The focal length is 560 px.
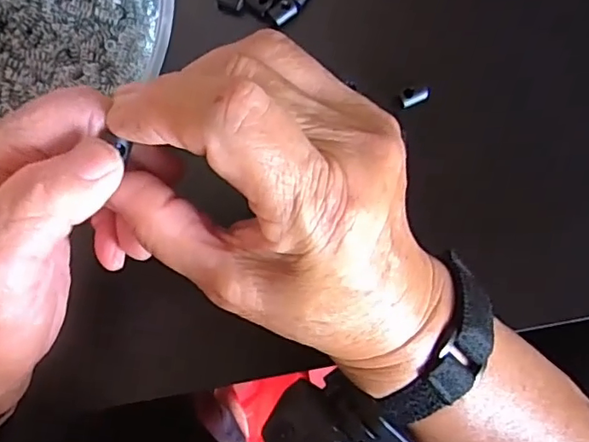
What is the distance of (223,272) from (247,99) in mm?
61

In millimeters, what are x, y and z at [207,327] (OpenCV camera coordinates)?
(-48, 59, 300)

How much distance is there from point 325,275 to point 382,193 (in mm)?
28

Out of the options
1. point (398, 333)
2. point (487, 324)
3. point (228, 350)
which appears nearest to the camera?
point (398, 333)

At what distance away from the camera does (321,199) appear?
0.482 feet

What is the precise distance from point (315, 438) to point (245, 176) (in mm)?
119

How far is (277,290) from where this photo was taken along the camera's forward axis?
0.17 meters

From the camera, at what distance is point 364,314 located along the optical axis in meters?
0.18

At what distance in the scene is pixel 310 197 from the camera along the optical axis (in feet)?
0.48

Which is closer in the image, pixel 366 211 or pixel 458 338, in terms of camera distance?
pixel 366 211

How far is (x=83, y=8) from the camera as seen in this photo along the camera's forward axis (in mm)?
297

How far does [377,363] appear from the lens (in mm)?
209

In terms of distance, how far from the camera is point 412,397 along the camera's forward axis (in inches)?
8.53

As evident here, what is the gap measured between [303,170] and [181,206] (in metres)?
0.06

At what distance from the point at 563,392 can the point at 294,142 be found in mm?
188

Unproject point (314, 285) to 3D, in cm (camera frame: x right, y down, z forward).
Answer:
(0.6, 1.9, 16.5)

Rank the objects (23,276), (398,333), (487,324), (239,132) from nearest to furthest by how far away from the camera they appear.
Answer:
(239,132), (23,276), (398,333), (487,324)

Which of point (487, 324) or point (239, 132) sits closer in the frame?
point (239, 132)

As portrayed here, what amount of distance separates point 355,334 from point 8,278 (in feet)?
0.37

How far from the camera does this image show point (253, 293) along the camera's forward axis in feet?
0.57

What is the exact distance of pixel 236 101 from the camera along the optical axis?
135 millimetres

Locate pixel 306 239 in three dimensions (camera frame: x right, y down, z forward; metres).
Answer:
(0.003, 0.005, 0.150)

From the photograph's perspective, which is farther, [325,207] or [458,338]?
[458,338]
